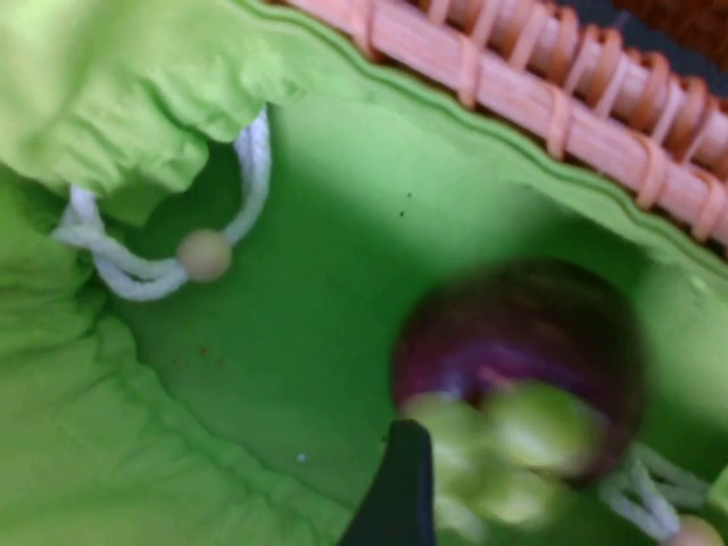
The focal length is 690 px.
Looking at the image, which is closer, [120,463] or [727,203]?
[727,203]

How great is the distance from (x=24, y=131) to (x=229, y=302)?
79mm

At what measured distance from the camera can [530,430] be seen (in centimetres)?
15.6

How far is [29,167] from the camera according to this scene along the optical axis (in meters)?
0.162

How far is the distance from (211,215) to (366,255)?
0.156ft

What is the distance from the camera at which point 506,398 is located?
16.1 cm

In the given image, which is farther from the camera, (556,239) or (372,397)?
(372,397)

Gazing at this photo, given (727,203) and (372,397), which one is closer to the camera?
(727,203)

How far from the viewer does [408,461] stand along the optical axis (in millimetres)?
98

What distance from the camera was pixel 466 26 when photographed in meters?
0.134

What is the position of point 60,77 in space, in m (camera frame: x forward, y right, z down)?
(0.153, -0.066, -0.046)

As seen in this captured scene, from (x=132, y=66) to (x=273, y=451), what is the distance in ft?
0.430

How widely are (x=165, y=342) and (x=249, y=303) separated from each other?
32 millimetres

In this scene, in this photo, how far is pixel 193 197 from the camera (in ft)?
0.666

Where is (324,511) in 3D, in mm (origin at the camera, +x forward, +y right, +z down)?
(232, -12, 75)

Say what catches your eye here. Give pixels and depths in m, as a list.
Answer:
- fruit (519,341): 0.166 m

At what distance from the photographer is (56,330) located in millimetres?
193

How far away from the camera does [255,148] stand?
18.5 cm
